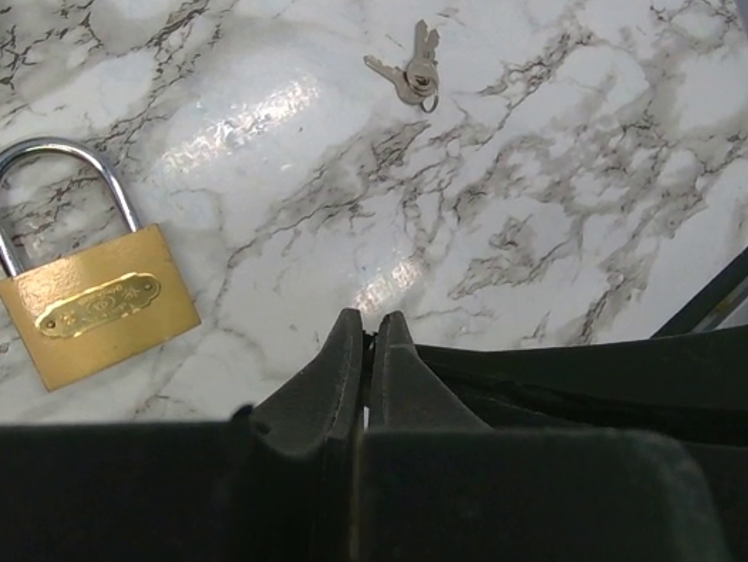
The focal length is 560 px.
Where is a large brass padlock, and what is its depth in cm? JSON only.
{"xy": [95, 306], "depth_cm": 23.4}
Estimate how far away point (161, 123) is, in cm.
25.9
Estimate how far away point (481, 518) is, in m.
0.03
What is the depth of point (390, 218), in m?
0.31
